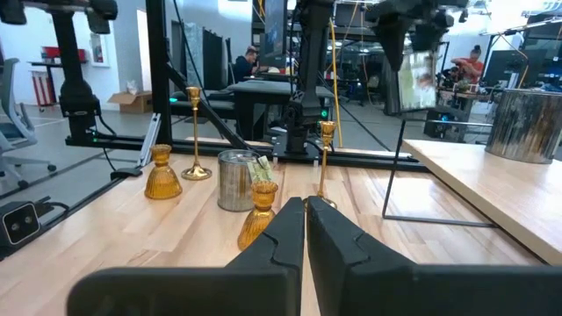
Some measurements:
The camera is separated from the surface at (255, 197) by 39 centimetres.
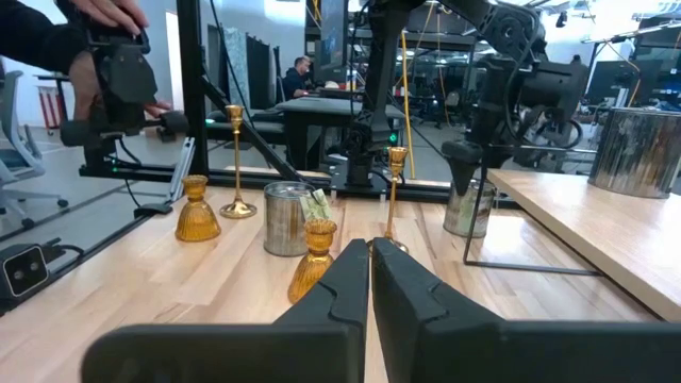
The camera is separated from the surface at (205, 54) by 73 centimetres.
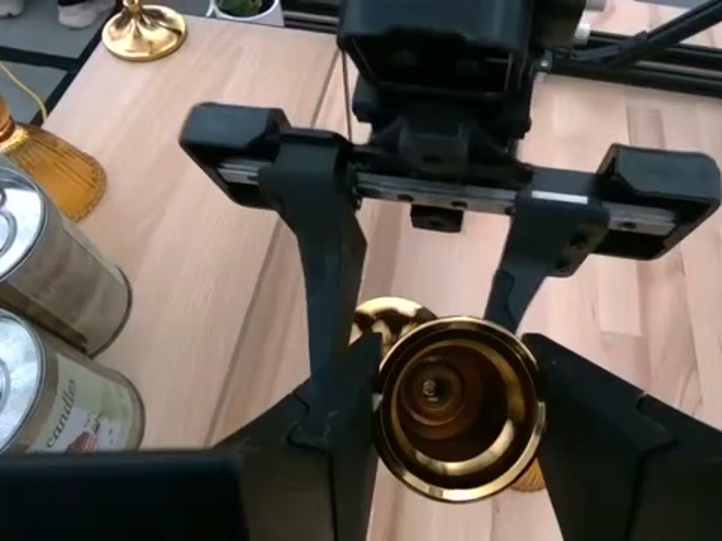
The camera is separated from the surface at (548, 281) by 47 centimetres.
